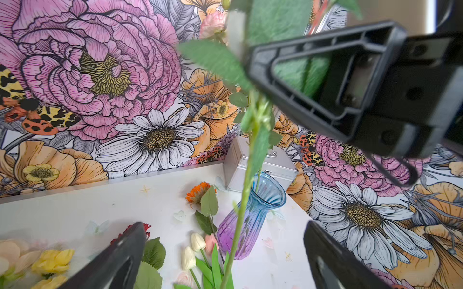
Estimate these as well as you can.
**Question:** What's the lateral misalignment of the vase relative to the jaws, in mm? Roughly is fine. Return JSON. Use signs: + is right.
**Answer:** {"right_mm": 78}

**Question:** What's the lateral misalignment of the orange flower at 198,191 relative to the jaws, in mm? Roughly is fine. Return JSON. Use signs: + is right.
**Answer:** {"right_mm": -88}

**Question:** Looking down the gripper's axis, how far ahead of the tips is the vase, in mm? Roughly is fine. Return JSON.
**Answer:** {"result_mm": 190}

